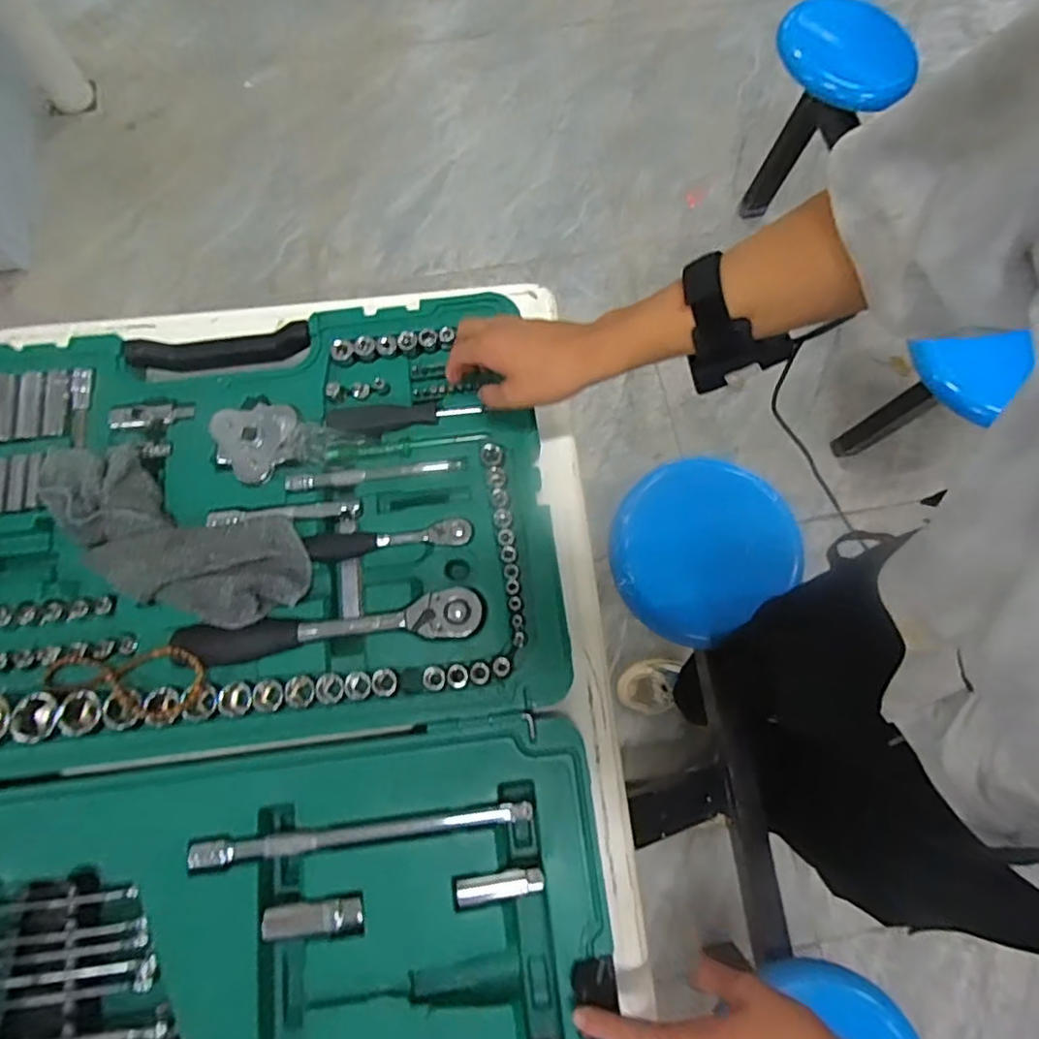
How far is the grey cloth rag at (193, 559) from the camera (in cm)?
49.7
